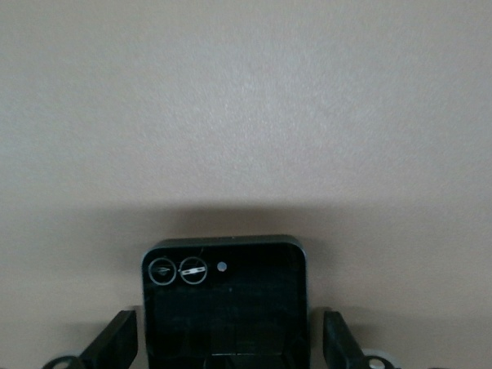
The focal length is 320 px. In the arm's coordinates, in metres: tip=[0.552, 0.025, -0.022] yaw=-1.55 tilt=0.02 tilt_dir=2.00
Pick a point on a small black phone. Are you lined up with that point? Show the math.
Small black phone: at (225, 313)
Where the gripper would land: (230, 319)
Error right in the picture: about 0.000 m
Error up in the picture: about 0.017 m
Picture right, in the arm's axes = (cos(yaw), sin(yaw)) = (cos(-1.55), sin(-1.55)) = (0.021, -1.000)
Picture up, in the arm's axes = (-sin(yaw), cos(yaw)) = (1.000, 0.021)
Move = error right * picture right + error up * picture up = 0.000 * (0.021, -1.000) + 0.017 * (1.000, 0.021) = (0.017, 0.000) m
New position = tip + move = (0.552, 0.025) + (0.017, 0.000) = (0.569, 0.025) m
Distance to move = sqrt(0.017^2 + 0.000^2) = 0.017 m
Lined up (within 0.02 m)? 0.017 < 0.02, so yes
